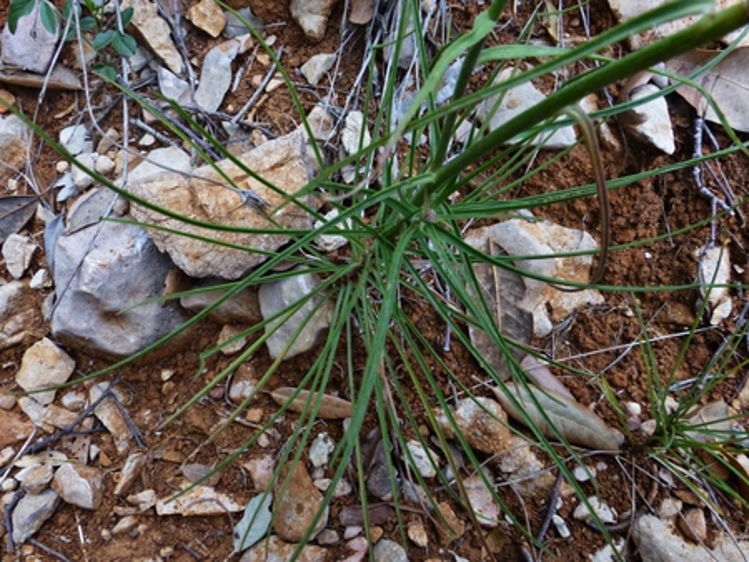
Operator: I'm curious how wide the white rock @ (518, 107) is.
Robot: 2.8 cm
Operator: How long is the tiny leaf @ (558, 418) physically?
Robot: 5.7 cm
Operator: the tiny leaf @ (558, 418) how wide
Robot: 1.8 cm
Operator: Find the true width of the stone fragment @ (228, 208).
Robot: 4.5 cm
